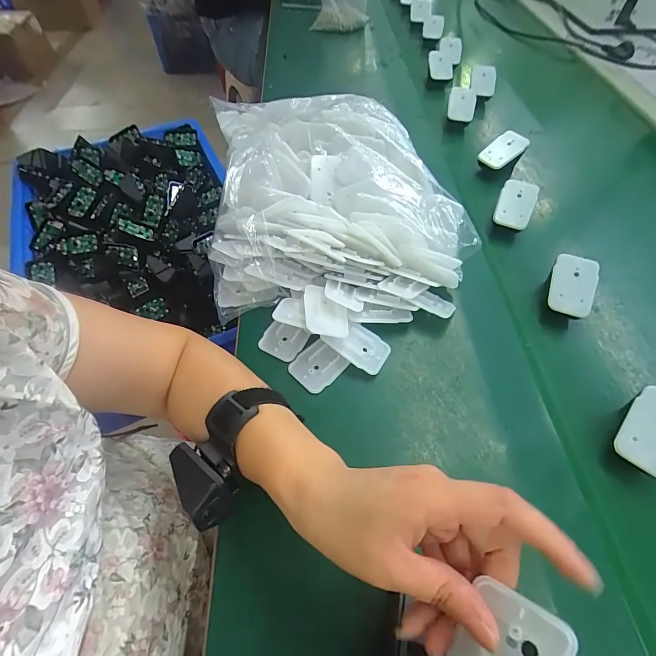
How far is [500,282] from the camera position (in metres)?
0.414

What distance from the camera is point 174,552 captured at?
1.102 ft

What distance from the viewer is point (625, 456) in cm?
29.0

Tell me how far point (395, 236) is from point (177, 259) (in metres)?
0.426

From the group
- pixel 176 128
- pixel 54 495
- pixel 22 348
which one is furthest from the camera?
pixel 176 128

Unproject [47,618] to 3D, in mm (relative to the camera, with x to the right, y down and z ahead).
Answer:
(-154, 159, 194)

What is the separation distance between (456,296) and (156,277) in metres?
0.499

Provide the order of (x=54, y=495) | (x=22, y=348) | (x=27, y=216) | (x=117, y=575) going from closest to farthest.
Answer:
(x=22, y=348) < (x=54, y=495) < (x=117, y=575) < (x=27, y=216)

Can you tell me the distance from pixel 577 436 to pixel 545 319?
133mm

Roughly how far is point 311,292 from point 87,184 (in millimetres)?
561

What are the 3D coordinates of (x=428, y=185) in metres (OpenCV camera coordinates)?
(0.109, -0.154, 0.383)

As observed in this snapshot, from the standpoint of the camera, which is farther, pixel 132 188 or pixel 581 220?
pixel 581 220

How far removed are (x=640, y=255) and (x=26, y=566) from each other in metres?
1.046

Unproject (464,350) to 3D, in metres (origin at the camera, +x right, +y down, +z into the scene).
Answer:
(0.140, 0.023, 0.362)

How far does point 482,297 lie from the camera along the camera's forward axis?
1.298 feet

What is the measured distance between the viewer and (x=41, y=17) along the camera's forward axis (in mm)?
1565

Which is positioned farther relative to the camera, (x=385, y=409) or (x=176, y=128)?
(x=176, y=128)

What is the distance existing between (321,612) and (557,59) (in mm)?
1014

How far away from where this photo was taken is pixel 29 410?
192mm

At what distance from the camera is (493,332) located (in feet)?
1.224

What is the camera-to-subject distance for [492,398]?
33.4 centimetres

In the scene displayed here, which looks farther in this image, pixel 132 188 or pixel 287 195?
pixel 132 188

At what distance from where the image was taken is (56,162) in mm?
691
